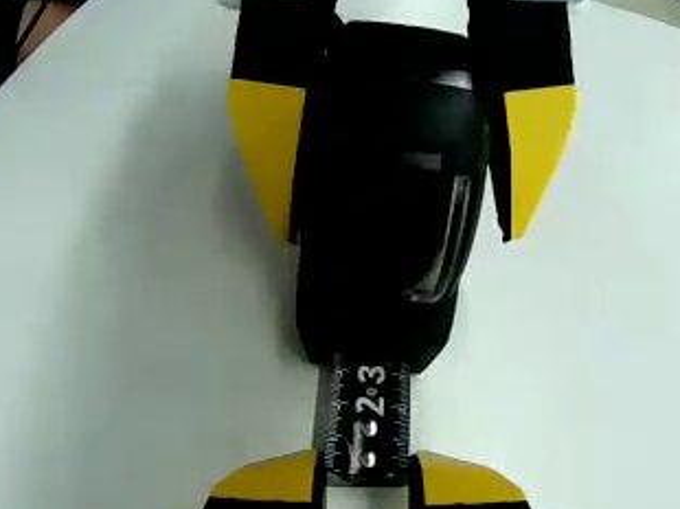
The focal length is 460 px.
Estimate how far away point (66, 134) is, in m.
0.206
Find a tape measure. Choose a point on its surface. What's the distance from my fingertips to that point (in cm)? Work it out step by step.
Where the fingertips would meet: at (389, 447), depth ≈ 12.5 cm
Tape measure: at (369, 396), depth ≈ 12.4 cm
Ahead = object depth - fingertip depth = 12.4 - 12.5 = -0.1 cm
Right of the fingertips ≈ -0.6 cm
Down from the fingertips ≈ -1.7 cm
Total distance = √(ahead² + right² + down²) = √((-0.1)² + (-0.6)² + (-1.7)²) = 1.8 cm
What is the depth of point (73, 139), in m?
0.205
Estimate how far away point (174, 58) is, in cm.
25.6
